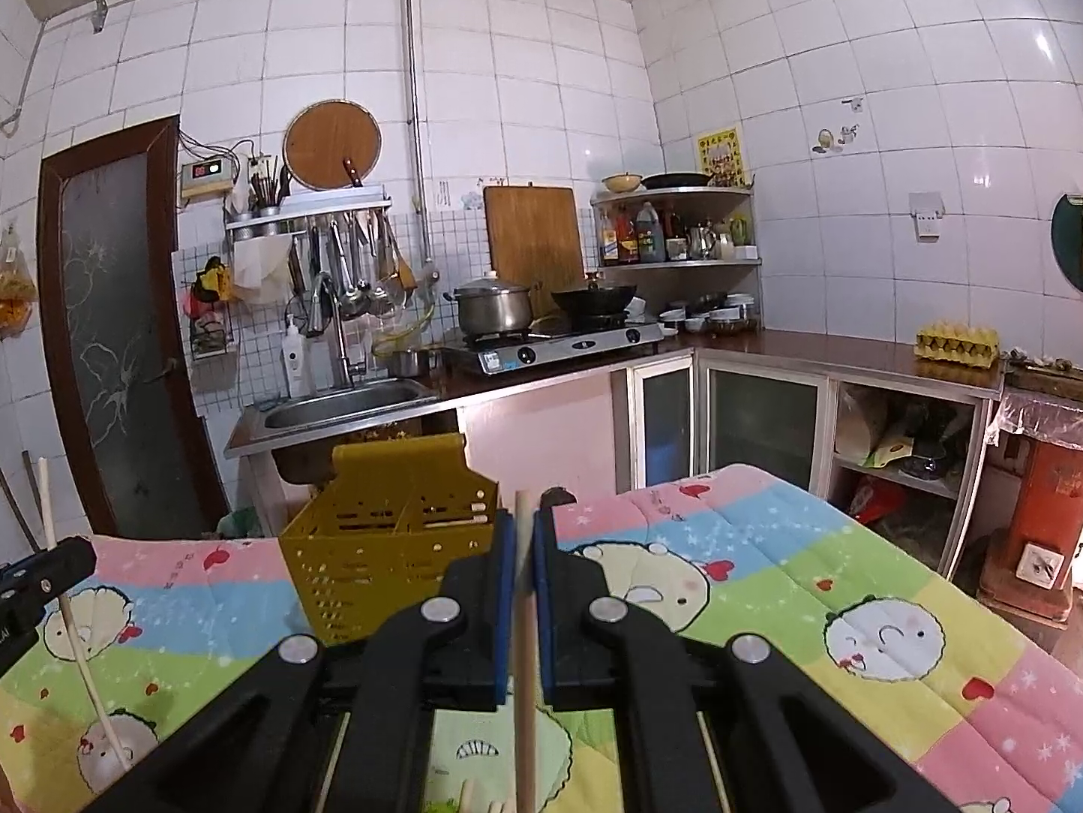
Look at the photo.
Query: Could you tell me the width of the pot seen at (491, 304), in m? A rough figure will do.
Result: 0.25 m
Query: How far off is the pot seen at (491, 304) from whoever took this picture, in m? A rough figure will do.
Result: 1.41 m
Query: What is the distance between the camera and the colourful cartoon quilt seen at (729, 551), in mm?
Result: 389 mm
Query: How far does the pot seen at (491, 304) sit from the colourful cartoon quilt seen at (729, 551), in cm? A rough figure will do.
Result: 115 cm
